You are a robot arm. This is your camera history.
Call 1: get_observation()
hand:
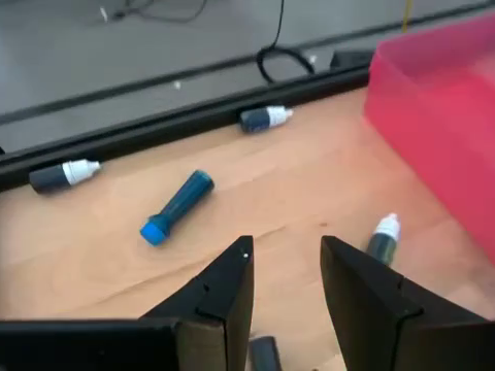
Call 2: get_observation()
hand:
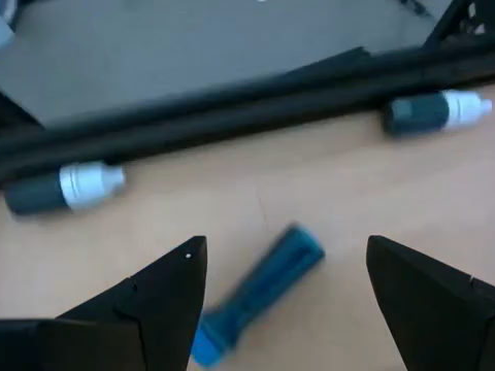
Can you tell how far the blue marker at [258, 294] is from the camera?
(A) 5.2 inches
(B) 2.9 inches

A

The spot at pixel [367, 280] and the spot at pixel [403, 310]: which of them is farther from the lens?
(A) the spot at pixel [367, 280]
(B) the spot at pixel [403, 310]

A

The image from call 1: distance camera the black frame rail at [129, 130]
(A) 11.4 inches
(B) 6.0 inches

A

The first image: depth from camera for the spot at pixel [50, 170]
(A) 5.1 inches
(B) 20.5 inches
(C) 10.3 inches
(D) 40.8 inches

C

